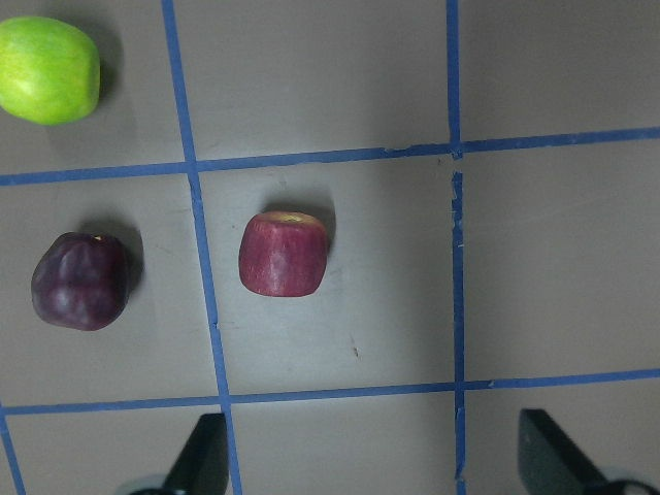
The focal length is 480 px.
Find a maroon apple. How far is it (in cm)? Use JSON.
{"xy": [81, 282], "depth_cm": 40.1}
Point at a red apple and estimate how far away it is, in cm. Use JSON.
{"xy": [284, 255], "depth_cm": 38.3}
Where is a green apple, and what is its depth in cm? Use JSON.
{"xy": [51, 70], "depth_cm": 35.4}
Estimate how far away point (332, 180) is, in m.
0.437
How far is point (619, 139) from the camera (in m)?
0.423
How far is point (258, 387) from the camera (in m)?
0.491
